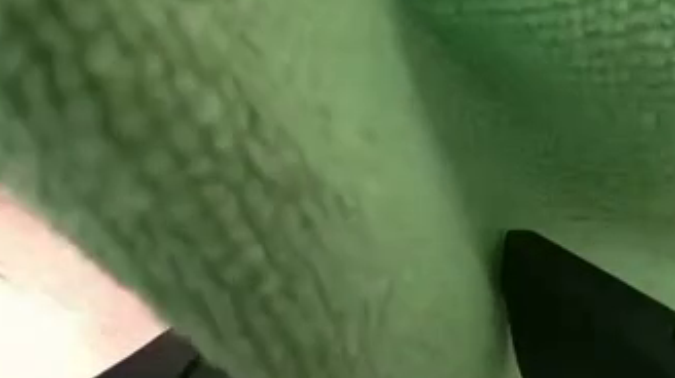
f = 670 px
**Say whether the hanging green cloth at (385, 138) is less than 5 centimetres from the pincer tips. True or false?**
true

